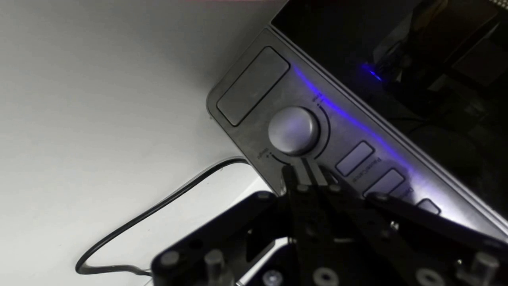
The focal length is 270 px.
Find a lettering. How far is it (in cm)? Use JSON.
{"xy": [367, 169], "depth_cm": 15.7}
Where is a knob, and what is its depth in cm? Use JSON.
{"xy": [293, 130], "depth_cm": 17.0}
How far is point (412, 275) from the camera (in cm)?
7.1
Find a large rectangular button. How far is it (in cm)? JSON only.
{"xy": [254, 85], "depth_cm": 19.6}
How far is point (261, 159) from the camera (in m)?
0.187
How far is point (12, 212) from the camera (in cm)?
19.5
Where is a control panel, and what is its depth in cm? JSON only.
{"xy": [281, 91], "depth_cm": 18.6}
